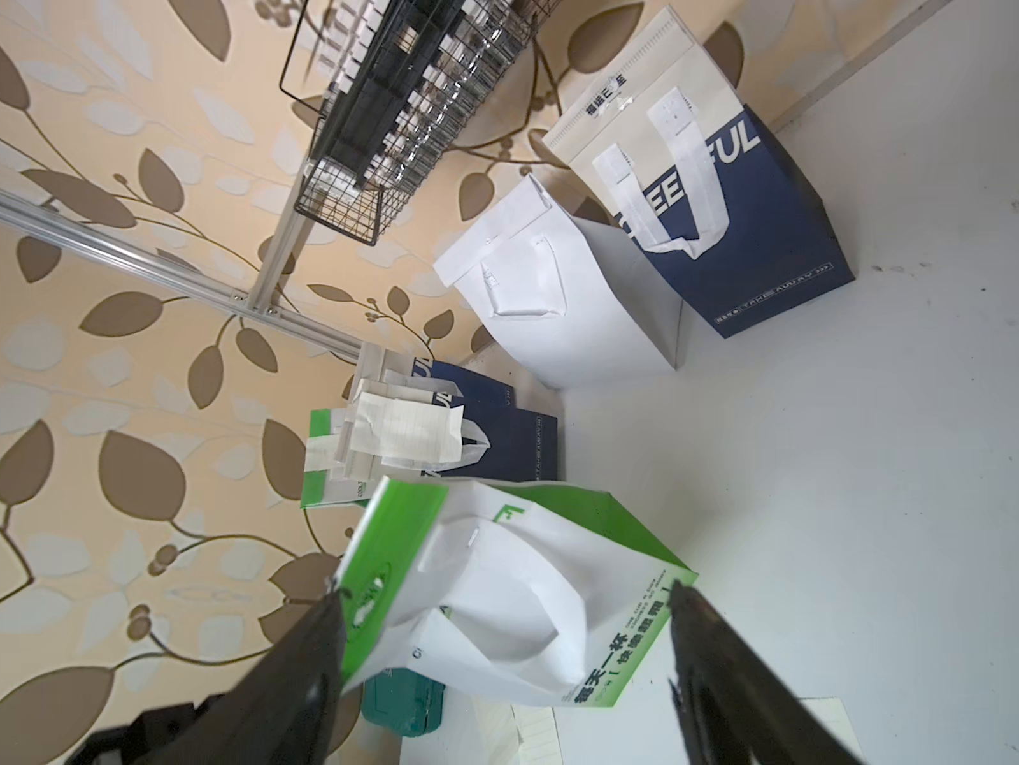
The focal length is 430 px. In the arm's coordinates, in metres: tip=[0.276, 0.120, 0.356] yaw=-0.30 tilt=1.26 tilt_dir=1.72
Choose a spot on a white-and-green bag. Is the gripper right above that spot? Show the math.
White-and-green bag: at (509, 585)
Where the gripper would land: (950, 656)
Error right in the picture ≈ -0.121 m
Error up in the picture ≈ 0.028 m
Picture right, in the arm's axes = (cos(yaw), sin(yaw)) = (cos(-0.30), sin(-0.30)) = (0.955, -0.296)
Picture up, in the arm's axes = (-sin(yaw), cos(yaw)) = (0.296, 0.955)
Move = error right × picture right + error up × picture up = -0.121 × (0.955, -0.296) + 0.028 × (0.296, 0.955) = (-0.107, 0.063) m
New position = tip + move = (0.276, 0.120) + (-0.107, 0.063) = (0.169, 0.183) m
Distance to move = √((-0.107)² + 0.063²) = 0.124 m
Lined up (within 0.02 m)? 0.124 ≥ 0.02, so no
